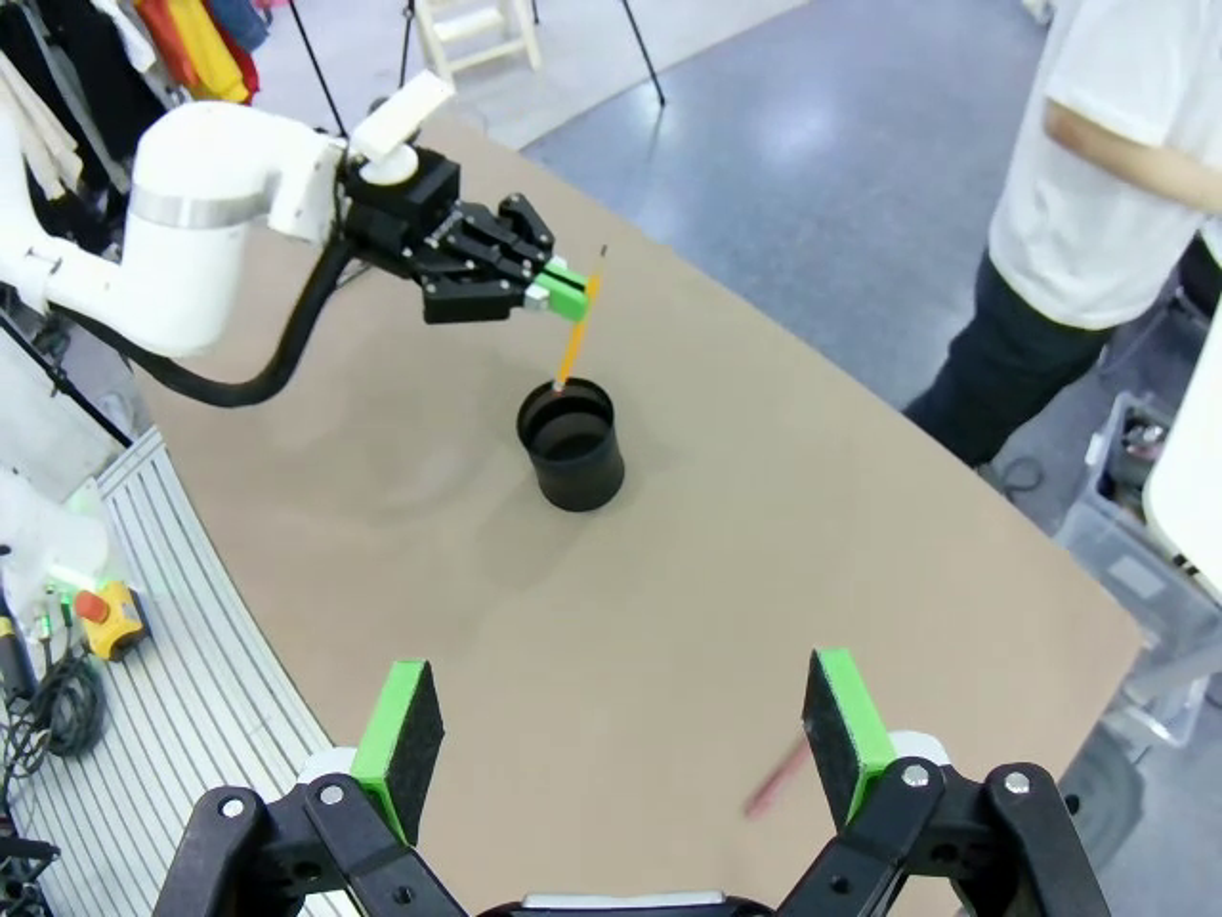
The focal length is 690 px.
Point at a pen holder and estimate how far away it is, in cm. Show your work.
Location: (566, 428)
Edges: (560, 392), (582, 510)
Span in pixels = √((582 − 560)² + (510 − 392)²) = 120 px
True span ≈ 10.8 cm
Depth = focal length × true span / span in pixels = 690 × 10.8 / 120 = 62.1 cm
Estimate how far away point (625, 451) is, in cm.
66.1
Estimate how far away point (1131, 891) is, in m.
1.072
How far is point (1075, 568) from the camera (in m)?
0.555
